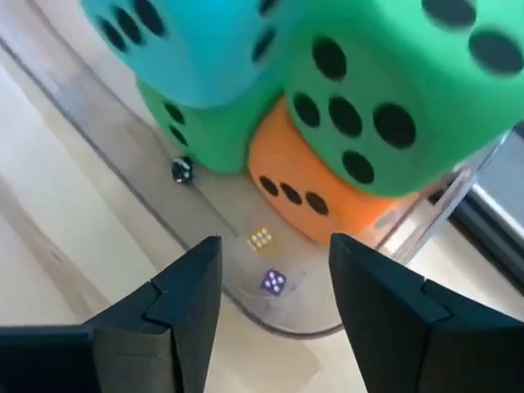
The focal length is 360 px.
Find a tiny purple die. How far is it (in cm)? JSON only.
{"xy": [274, 283], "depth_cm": 23.6}
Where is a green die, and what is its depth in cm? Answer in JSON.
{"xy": [421, 74], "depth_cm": 10.6}
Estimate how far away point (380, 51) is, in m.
0.110
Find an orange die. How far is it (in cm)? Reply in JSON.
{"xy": [324, 207], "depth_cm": 19.0}
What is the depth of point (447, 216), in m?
0.261
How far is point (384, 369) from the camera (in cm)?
7.9
